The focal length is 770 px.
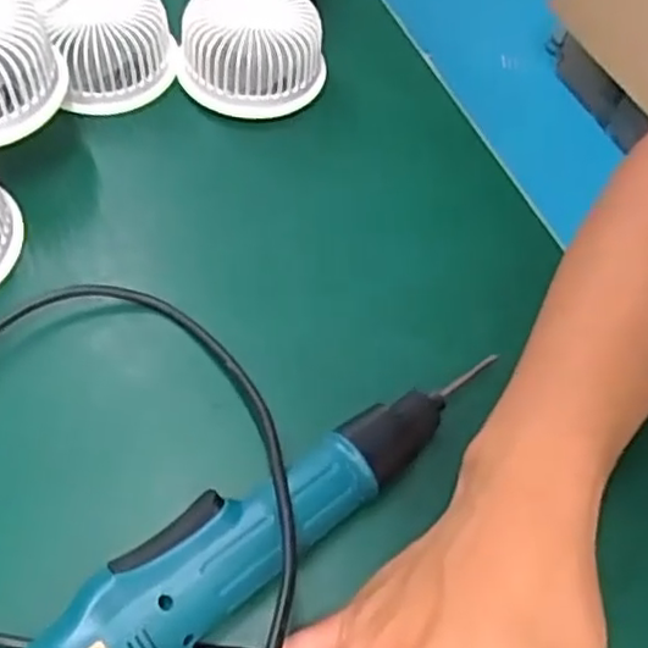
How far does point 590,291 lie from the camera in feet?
1.129

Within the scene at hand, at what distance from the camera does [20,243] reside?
388mm

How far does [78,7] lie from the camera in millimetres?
430

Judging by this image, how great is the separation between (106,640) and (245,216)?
0.767 feet

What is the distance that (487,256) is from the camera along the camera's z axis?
419 millimetres

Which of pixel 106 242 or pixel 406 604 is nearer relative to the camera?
pixel 406 604

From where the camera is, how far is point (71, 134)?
1.426 feet

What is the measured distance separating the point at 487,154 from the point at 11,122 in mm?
269

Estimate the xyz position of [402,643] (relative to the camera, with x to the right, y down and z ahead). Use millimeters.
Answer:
(27, 112, 274)

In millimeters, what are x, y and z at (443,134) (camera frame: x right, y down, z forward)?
(73, -117, 480)

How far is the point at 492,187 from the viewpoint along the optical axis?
1.470ft

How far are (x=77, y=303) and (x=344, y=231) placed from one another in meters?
0.149

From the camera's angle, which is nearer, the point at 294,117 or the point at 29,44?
the point at 29,44

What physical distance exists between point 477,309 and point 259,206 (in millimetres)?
132

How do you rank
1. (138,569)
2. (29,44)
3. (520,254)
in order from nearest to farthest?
1. (138,569)
2. (29,44)
3. (520,254)

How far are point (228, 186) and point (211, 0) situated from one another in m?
0.106

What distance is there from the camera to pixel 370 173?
0.454 meters

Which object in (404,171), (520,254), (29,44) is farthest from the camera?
(404,171)

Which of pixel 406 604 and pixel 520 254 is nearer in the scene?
pixel 406 604

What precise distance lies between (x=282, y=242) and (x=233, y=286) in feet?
0.120

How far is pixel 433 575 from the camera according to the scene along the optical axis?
11.41 inches

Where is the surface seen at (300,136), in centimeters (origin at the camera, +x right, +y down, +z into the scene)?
(-1.4, -11.1, 45.6)

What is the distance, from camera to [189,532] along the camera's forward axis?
0.966ft
